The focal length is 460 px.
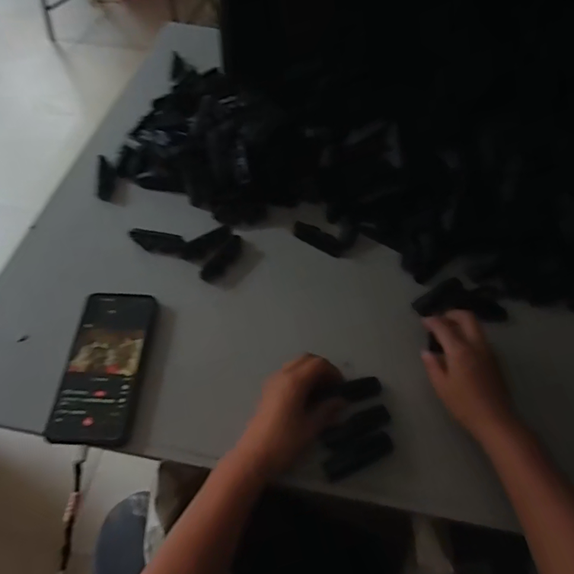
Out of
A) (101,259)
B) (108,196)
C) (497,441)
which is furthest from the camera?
(108,196)

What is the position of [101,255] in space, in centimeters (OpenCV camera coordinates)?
(-23.6, -4.0, 57.9)

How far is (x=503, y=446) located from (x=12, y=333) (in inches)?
20.55

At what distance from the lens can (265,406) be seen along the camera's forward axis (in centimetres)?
41.0

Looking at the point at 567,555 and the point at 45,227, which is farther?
the point at 45,227

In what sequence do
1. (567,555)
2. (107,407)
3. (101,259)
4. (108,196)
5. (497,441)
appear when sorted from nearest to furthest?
(567,555) → (497,441) → (107,407) → (101,259) → (108,196)

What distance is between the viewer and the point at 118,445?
1.480 feet

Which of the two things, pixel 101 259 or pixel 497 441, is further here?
pixel 101 259

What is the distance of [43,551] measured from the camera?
855 millimetres

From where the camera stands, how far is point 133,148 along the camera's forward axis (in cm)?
66.4

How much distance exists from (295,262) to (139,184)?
0.841 ft

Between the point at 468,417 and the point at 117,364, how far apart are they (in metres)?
0.363

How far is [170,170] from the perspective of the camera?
64.5 centimetres

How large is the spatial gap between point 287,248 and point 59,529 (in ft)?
2.397

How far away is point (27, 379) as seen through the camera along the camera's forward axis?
1.575 feet

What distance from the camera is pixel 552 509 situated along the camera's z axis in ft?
1.236

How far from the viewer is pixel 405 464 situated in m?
0.457

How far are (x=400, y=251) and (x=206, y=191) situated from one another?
26.8 cm

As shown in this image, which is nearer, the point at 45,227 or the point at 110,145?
the point at 45,227

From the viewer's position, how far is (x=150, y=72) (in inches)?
31.65

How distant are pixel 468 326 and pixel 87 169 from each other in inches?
21.56

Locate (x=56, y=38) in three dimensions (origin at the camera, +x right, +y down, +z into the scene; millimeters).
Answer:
(-972, -1047, 1916)

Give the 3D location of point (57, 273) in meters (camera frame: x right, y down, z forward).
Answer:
(-0.280, -0.017, 0.554)
